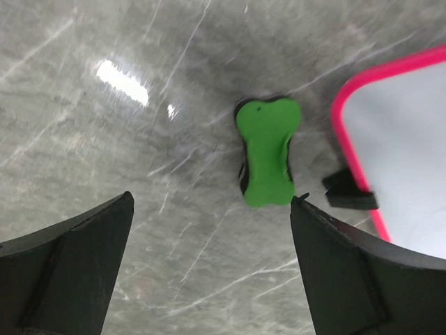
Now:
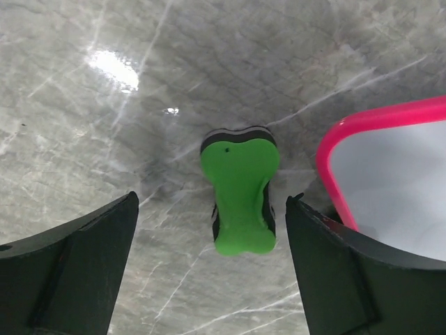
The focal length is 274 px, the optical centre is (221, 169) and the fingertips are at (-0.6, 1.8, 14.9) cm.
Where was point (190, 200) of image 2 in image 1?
[221, 162]
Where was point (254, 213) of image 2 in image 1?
[279, 166]
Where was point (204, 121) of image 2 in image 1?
[237, 89]
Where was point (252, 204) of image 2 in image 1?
[277, 157]
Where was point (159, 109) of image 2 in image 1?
[200, 79]
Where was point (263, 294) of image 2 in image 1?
[280, 253]
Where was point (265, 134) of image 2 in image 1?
[288, 97]
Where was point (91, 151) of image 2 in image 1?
[140, 116]
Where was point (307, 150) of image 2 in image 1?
[320, 114]
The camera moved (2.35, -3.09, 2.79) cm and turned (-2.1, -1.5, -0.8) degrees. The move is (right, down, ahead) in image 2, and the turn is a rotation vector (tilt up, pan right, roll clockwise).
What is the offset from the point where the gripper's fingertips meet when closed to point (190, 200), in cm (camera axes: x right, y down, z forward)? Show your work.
Same point in image 1: (221, 162)
Lens distortion: small
Without the rotation = (221, 162) rotated by (2.1, 1.5, 0.8) degrees = (228, 152)
Parallax in y = 152 - 200 = -48 px
Pixels from centre = 152 - 169 = -17 px
Depth = (focal length · move down - pixels from centre · move ahead) / parallax = (274 · (-3.09) - (-17) · 2.79) / (-48) = (-846.66 - (-47.43)) / (-48) = -799.23 / (-48) = 16.7 cm
Right of the camera = (x - centre x) · depth / focal length = (190 - 221) · 16.7 / 274 = -1.9 cm
Down from the camera = (y - centre y) · depth / focal length = (200 - 169) · 16.7 / 274 = 1.9 cm
From the fingertips = (right, down, depth) - fingertips = (-1.9, 1.9, 16.7) - (-0.6, 1.8, 14.9) = (-1.3, 0.1, 1.8) cm
Is that point where the fingertips would close? maybe
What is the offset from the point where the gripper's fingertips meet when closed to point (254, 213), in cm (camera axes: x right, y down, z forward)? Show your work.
Same point in image 1: (279, 166)
Lens distortion: small
Without the rotation = (279, 166) rotated by (2.1, 1.5, 0.8) degrees = (287, 157)
Parallax in y = 157 - 213 = -56 px
Pixels from centre = 157 - 169 = -12 px
Depth = (focal length · move down - pixels from centre · move ahead) / parallax = (274 · (-3.09) - (-12) · 2.79) / (-56) = (-846.66 - (-33.48)) / (-56) = -813.18 / (-56) = 14.5 cm
Right of the camera = (x - centre x) · depth / focal length = (254 - 221) · 14.5 / 274 = 1.7 cm
Down from the camera = (y - centre y) · depth / focal length = (213 - 169) · 14.5 / 274 = 2.3 cm
From the fingertips = (right, down, depth) - fingertips = (1.7, 2.3, 14.5) - (-0.6, 1.8, 14.9) = (2.3, 0.5, -0.4) cm
Is that point where the fingertips would close? maybe
